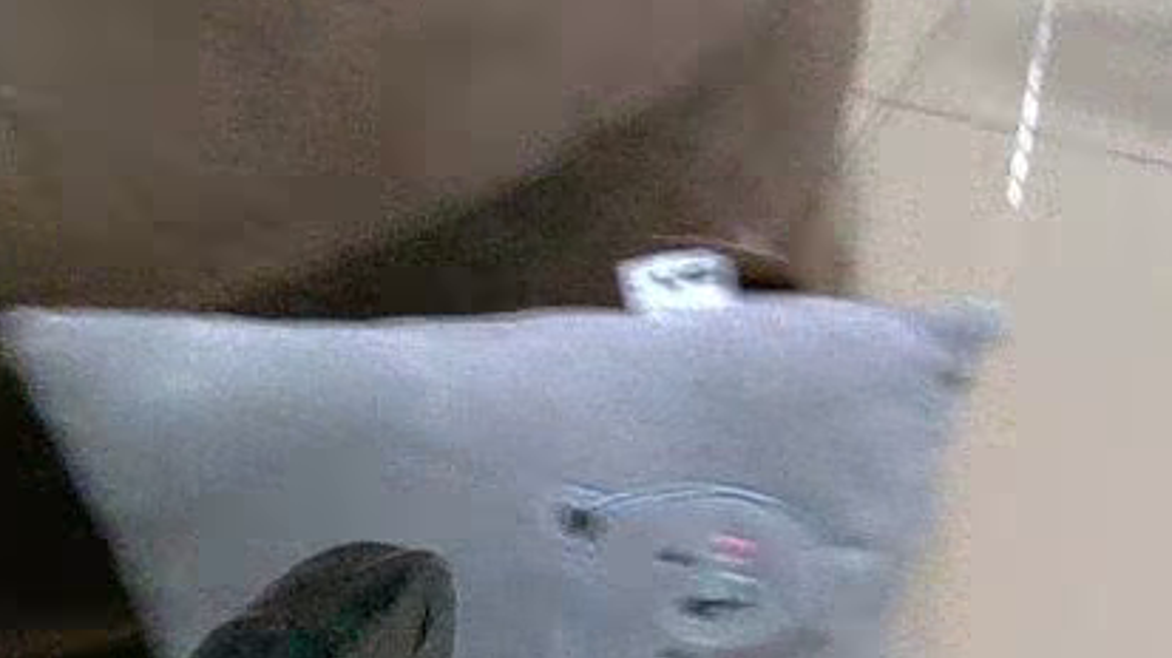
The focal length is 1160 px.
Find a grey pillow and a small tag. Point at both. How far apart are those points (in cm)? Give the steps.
Grey pillow: pixel (676, 506), depth ≈ 33.5 cm
Small tag: pixel (690, 279), depth ≈ 36.0 cm
Gap in the image plane ≈ 7.0 cm
Depth gap = 36.0 − 33.5 = 2.5 cm
Distance = √(gap in the image plane² + depth gap²) = √(7.0² + 2.5²) = 7.4 cm
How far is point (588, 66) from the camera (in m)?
0.431
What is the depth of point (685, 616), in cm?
33.9
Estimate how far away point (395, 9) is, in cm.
40.5
